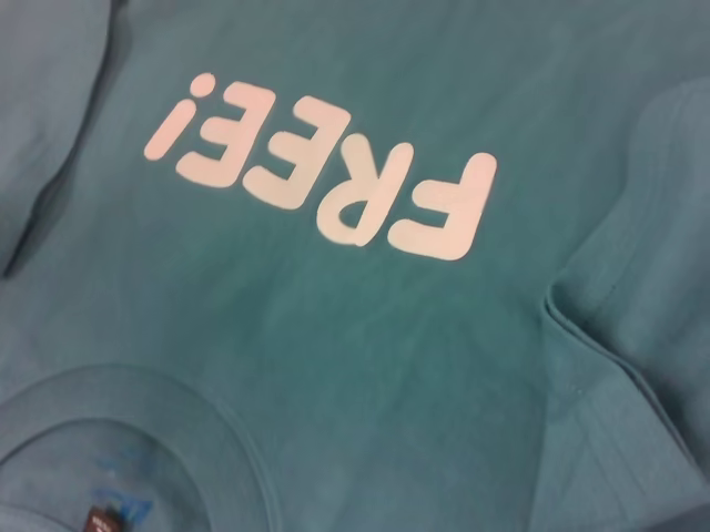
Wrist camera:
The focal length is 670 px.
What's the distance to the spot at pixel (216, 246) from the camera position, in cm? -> 30.6 cm
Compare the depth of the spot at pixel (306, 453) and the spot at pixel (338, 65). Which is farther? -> the spot at pixel (338, 65)
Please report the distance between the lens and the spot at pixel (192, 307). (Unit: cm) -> 29.8 cm
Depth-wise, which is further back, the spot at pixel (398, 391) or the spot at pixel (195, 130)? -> the spot at pixel (195, 130)
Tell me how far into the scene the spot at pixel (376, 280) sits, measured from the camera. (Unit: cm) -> 27.3 cm
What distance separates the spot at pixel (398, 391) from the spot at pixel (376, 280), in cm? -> 4.7 cm
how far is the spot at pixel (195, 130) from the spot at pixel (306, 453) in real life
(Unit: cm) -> 17.1 cm
